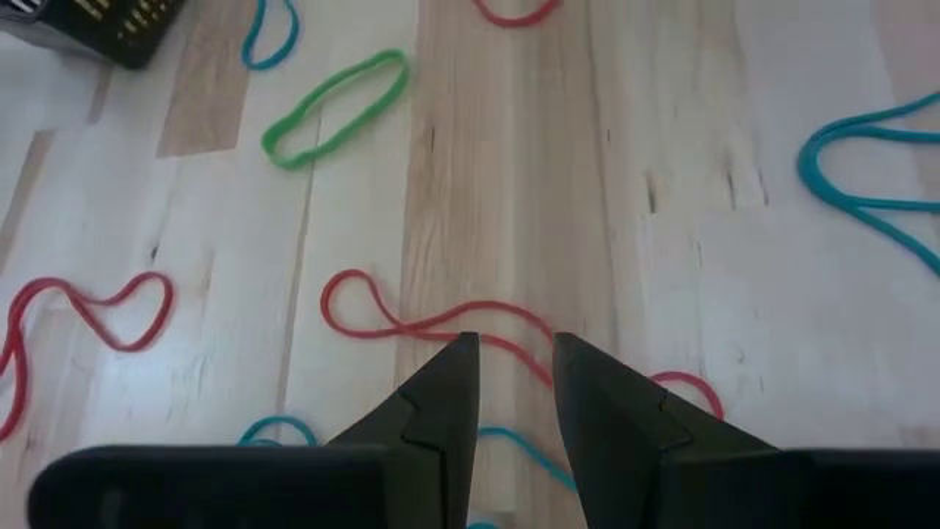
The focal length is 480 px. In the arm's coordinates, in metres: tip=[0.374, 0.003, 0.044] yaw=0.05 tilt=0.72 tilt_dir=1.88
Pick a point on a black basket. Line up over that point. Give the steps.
Black basket: pixel (112, 30)
Going straight down, the gripper lands at: (540, 375)
Error right in the picture: about -0.198 m
Error up in the picture: about 0.166 m
Picture right, in the arm's axes = (cos(yaw), sin(yaw)) = (cos(0.05), sin(0.05)) = (0.999, 0.050)
Picture up, in the arm's axes = (-sin(yaw), cos(yaw)) = (-0.050, 0.999)
Move = error right * picture right + error up * picture up = -0.198 * (0.999, 0.050) + 0.166 * (-0.050, 0.999) = (-0.206, 0.156) m
Target = tip + move = (0.374, 0.003) + (-0.206, 0.156) = (0.168, 0.159) m
Distance to move = sqrt((-0.206)^2 + 0.156^2) = 0.258 m
Already lined up (within 0.02 m)? 0.258 >= 0.02, so no
